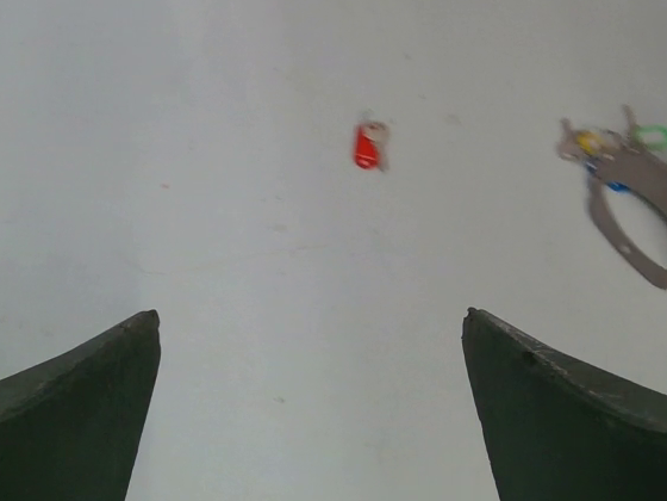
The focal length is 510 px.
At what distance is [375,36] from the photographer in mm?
525

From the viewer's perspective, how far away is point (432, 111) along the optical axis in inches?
19.76

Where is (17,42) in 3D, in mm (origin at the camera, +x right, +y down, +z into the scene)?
(-272, -179, 429)

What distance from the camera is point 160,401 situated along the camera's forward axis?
1.132 feet

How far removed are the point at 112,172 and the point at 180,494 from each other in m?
0.245

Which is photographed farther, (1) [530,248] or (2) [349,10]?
(2) [349,10]

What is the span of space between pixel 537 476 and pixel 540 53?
1.864ft

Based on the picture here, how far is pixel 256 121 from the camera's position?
45.3 cm

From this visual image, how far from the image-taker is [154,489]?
1.060 ft

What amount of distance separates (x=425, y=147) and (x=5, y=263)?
36.0cm

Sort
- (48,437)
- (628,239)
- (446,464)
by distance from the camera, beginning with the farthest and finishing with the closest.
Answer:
(628,239) > (446,464) > (48,437)

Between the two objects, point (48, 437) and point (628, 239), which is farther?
point (628, 239)

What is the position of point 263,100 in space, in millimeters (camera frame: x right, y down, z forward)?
(-63, -135, 463)

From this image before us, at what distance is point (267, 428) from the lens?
0.354 metres

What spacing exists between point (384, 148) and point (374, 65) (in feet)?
0.323

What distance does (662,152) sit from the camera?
54.9cm

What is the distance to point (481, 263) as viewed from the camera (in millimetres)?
446

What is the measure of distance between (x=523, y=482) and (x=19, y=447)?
9.5 cm

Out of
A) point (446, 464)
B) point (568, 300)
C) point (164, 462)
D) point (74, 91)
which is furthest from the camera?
point (568, 300)

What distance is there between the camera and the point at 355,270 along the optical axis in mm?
417

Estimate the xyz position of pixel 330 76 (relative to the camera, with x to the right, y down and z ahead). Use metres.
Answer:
(-0.003, -0.165, 0.491)

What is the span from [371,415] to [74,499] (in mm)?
300

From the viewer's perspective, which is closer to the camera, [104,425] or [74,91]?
[104,425]
